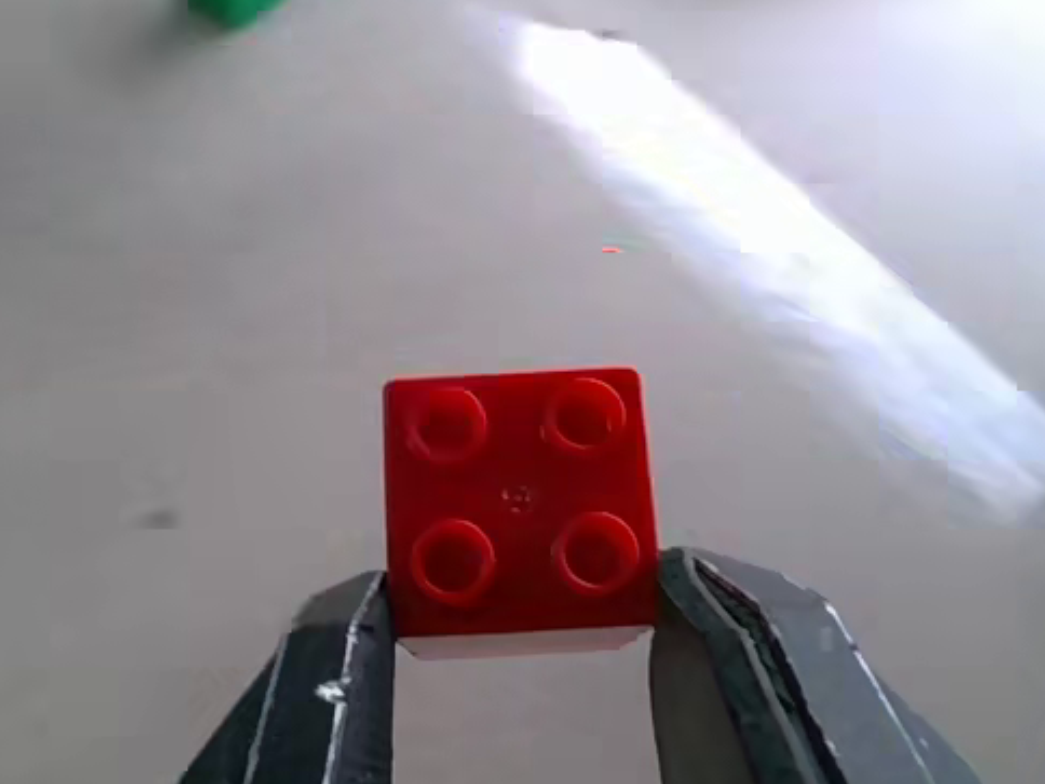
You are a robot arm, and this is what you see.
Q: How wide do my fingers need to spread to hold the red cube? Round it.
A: About 3cm
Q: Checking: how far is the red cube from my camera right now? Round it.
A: About 10cm
